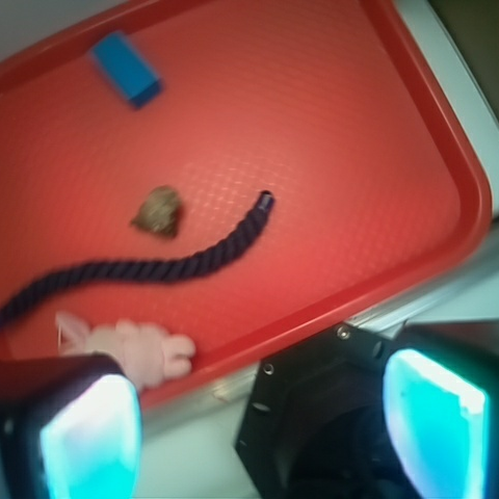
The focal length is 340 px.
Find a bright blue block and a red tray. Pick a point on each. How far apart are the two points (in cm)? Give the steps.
Bright blue block: pixel (126, 68), depth ≈ 27.1 cm
Red tray: pixel (313, 103), depth ≈ 27.5 cm
Offset across the image ≈ 15.5 cm
Depth offset = 27.5 − 27.1 = 0.4 cm
Total distance = √(offset across the image² + depth offset²) = √(15.5² + 0.4²) = 15.5 cm
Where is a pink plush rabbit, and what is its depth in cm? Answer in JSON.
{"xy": [151, 356], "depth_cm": 24.0}
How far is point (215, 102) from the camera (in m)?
0.275
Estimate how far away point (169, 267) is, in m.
0.257
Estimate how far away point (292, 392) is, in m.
0.241
